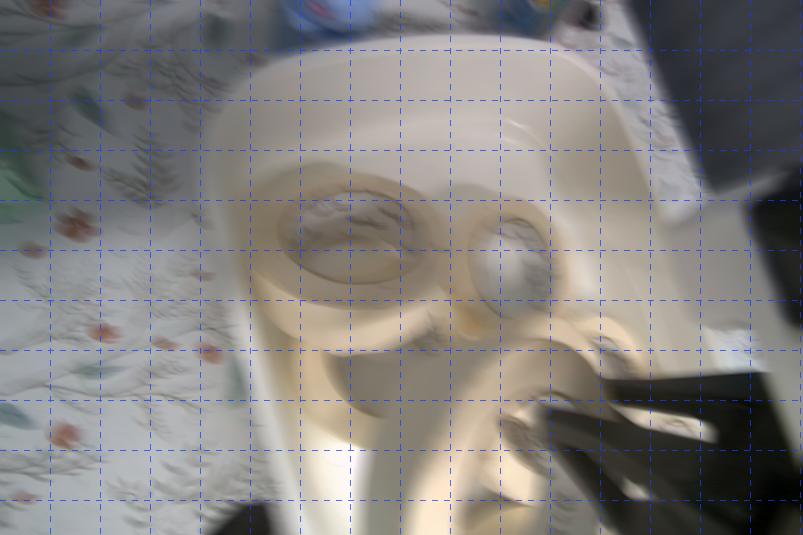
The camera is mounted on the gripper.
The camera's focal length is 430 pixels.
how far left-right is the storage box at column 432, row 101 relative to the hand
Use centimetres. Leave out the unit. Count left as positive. +1.0
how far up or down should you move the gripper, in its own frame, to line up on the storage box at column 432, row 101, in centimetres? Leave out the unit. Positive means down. -5.5
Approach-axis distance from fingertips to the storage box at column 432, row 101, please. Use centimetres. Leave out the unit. 29.7
